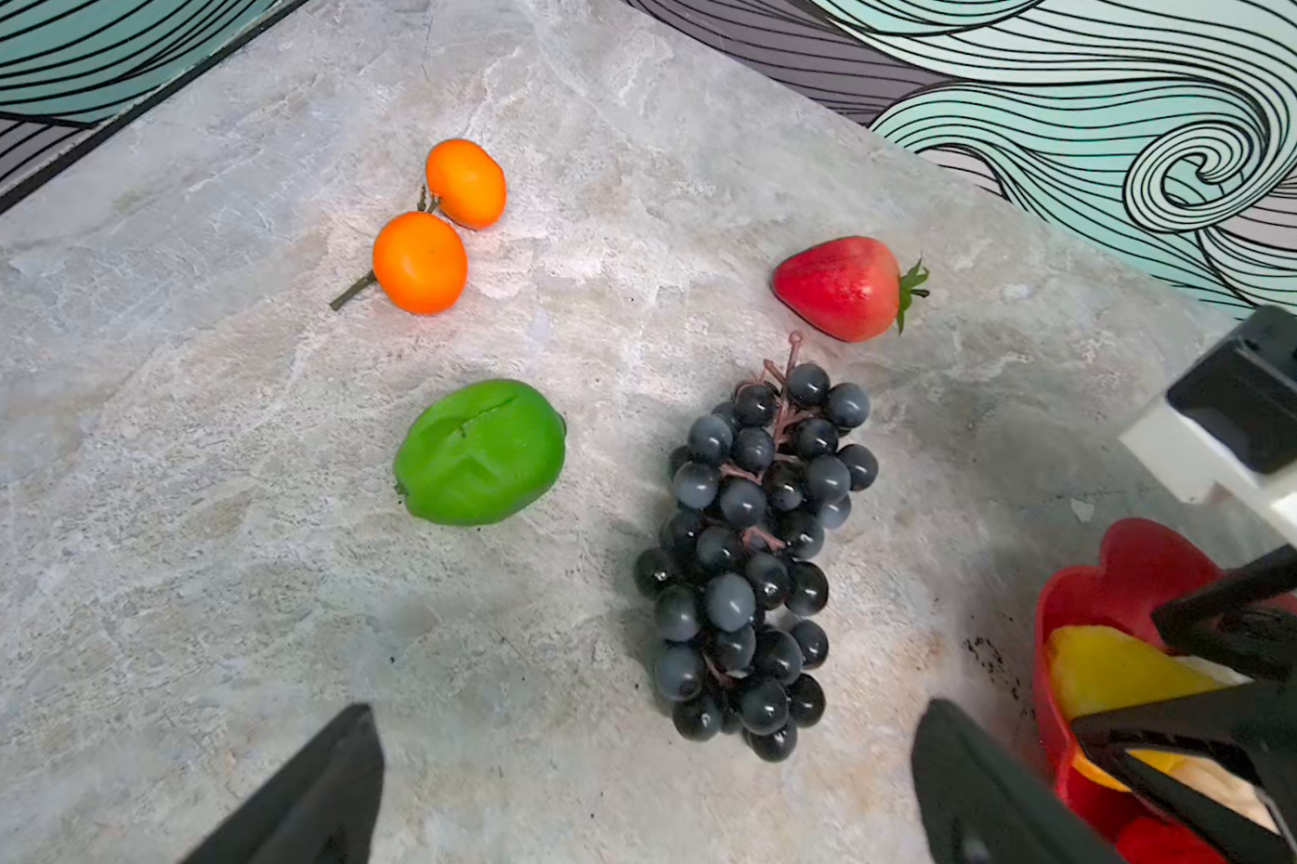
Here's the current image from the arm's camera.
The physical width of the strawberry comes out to 7.3cm.
